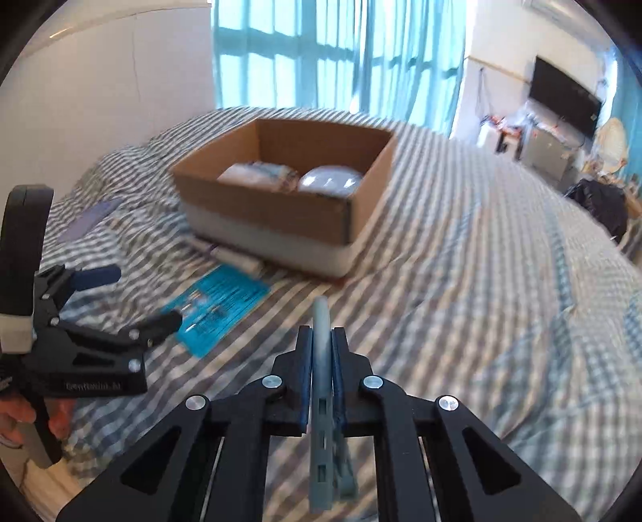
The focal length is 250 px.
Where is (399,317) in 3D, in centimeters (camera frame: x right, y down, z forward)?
(7.2, 4.4, 21.7)

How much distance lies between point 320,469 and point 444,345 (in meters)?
0.146

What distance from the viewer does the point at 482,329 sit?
18.4 cm

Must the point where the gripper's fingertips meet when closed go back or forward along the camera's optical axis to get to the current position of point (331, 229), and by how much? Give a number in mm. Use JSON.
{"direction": "forward", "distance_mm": 68}

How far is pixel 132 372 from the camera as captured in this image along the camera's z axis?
8.8 centimetres

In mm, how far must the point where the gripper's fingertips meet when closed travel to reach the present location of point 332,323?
89

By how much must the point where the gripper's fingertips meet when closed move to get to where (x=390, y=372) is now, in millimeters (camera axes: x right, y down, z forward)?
(49, 38, 35)

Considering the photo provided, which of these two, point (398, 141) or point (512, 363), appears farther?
point (398, 141)

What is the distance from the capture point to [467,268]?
23.9cm

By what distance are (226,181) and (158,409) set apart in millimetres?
206

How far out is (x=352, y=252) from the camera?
0.226 meters

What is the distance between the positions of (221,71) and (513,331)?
1.191 meters

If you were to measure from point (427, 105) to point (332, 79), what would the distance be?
0.942 meters

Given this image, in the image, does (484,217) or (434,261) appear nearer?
(434,261)

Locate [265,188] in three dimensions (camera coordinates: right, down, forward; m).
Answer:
(-0.046, -0.066, 0.190)

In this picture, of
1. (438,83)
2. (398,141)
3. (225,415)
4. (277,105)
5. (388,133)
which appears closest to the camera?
(225,415)

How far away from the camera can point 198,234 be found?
0.946 feet

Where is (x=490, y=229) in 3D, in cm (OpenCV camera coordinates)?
(24.0, -5.7, 28.7)

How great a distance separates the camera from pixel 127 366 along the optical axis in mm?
90

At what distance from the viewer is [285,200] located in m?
0.191

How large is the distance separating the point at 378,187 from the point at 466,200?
19.8 centimetres

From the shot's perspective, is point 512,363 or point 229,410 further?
point 512,363

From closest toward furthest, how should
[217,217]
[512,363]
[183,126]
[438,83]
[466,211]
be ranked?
1. [512,363]
2. [217,217]
3. [466,211]
4. [183,126]
5. [438,83]

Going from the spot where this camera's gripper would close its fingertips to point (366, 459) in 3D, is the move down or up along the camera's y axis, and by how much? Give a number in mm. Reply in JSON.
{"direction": "down", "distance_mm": 87}

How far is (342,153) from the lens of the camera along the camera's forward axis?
32.7 centimetres

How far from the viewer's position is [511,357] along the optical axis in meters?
0.156

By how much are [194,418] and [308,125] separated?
14.18 inches
